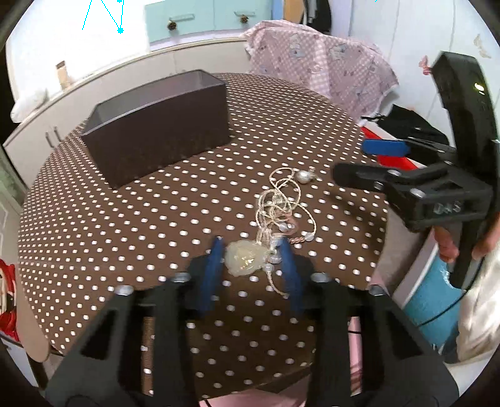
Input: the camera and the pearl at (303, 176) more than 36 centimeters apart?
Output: no
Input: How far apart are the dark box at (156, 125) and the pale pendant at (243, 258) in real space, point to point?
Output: approx. 12.9 centimeters
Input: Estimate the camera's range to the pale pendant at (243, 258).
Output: approx. 11.8 centimeters
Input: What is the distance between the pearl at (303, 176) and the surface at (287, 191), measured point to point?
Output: approx. 1.9 centimeters
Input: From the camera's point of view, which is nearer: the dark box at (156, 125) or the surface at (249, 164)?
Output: the dark box at (156, 125)
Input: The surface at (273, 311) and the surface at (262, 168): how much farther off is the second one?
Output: approx. 7.9 centimeters
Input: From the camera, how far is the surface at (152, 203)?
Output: approx. 14.8 centimeters
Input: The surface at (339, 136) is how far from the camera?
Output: approx. 21.9 centimeters
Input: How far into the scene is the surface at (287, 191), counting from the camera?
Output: approx. 15.9 centimeters
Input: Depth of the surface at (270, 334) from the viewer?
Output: approx. 8.8 centimeters
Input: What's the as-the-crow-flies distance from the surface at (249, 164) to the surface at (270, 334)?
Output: approx. 14.2 centimeters
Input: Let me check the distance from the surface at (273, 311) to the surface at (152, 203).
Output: approx. 12.4 centimeters
